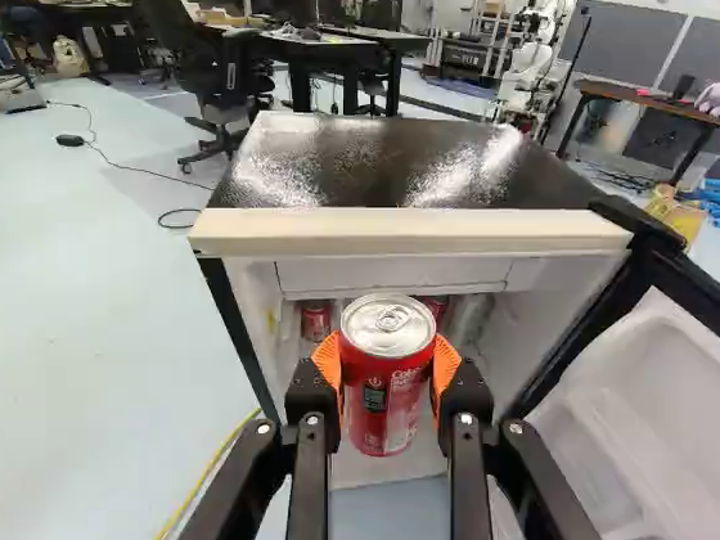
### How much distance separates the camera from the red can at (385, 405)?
0.132m

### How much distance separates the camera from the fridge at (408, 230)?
0.289m

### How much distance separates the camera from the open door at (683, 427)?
0.261m

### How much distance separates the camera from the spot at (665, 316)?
0.265m

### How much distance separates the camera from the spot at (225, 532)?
0.086m

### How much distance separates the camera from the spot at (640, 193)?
2.368m

